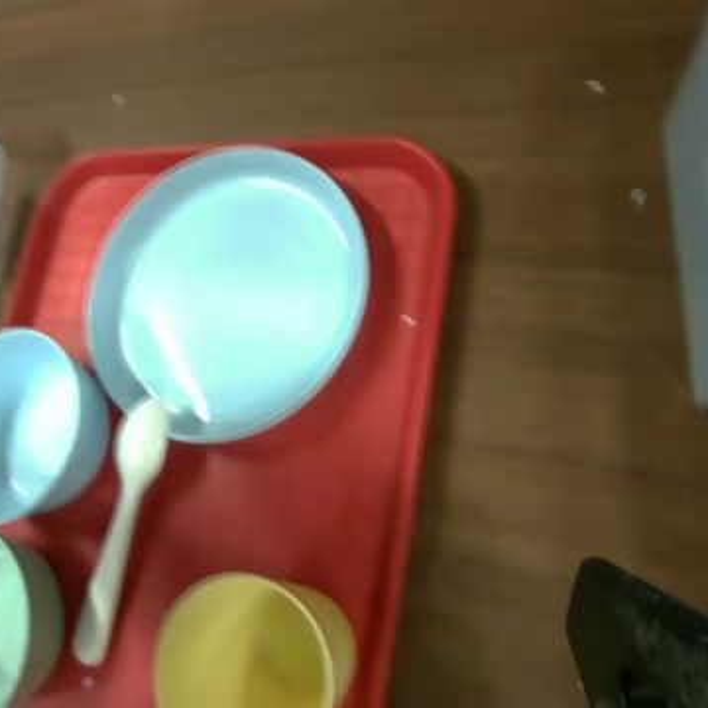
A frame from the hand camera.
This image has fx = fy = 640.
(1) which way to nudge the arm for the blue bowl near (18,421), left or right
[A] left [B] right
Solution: A
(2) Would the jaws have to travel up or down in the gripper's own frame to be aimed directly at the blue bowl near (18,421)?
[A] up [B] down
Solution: B
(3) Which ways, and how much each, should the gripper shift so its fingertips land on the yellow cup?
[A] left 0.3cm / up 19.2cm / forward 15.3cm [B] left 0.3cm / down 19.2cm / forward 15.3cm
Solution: B
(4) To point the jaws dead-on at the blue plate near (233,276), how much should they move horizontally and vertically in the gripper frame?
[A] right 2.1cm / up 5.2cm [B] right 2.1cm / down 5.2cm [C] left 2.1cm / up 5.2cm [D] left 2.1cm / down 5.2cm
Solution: D
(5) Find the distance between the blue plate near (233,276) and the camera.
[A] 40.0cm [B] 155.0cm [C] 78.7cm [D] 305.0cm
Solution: A
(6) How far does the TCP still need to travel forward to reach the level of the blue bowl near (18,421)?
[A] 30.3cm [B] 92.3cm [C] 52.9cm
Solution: A
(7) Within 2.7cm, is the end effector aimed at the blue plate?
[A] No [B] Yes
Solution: A
